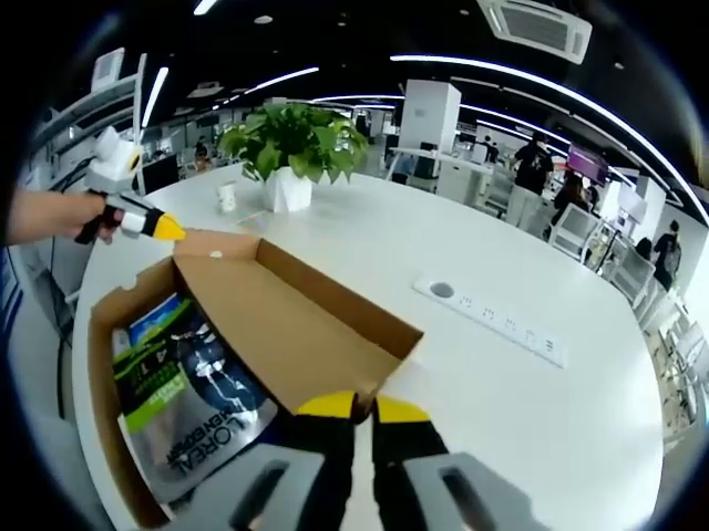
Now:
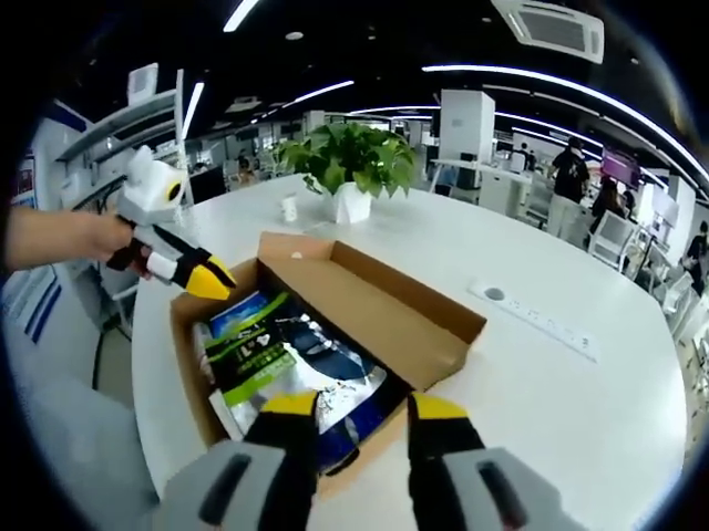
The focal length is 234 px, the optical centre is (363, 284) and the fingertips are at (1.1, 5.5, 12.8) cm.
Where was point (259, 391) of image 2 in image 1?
[154, 417]
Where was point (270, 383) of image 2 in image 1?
[163, 409]
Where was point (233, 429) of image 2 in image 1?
[137, 457]
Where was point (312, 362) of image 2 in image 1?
[201, 388]
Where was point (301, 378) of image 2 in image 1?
[190, 407]
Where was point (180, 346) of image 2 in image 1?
[93, 359]
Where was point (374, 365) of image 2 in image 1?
[266, 396]
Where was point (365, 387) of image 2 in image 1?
[253, 423]
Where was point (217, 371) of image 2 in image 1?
[120, 390]
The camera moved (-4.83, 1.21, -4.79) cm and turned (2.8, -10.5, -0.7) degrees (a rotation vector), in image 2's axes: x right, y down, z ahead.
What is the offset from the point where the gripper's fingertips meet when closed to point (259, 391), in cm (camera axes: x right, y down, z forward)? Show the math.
Match in image 1: (154, 417)
Lens distortion: too large to triangulate
Depth by eye ~ 16.2 cm
Right of the camera ~ -8.4 cm
Down from the camera ~ 8.6 cm
Offset = (right, down, depth) - fingertips = (-8.4, 8.6, 16.2) - (1.1, 5.5, 12.8) = (-9.5, 3.1, 3.4) cm
Between the fingers? no
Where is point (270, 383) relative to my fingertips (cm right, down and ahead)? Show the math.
Match in image 1: (163, 409)
Lens distortion: too large to triangulate
Depth by eye ~ 16.9 cm
Right of the camera ~ -7.6 cm
Down from the camera ~ 8.1 cm
Offset = (right, down, depth) - fingertips = (-7.6, 8.1, 16.9) - (1.1, 5.5, 12.8) = (-8.7, 2.6, 4.1) cm
Between the fingers? no
